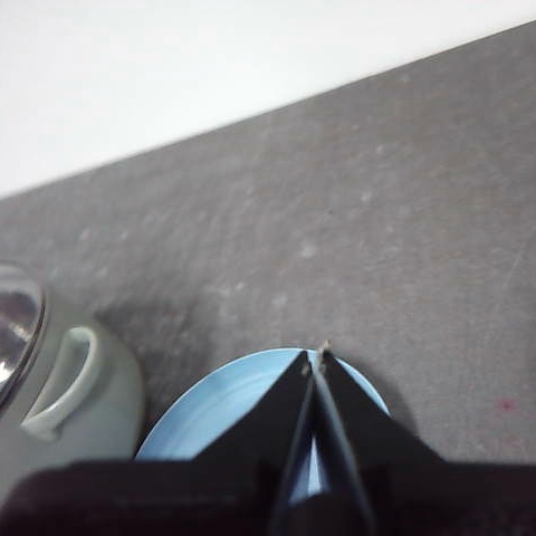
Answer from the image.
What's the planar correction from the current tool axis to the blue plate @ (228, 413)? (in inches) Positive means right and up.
[-2.7, -7.1]
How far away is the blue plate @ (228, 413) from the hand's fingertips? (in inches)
11.3
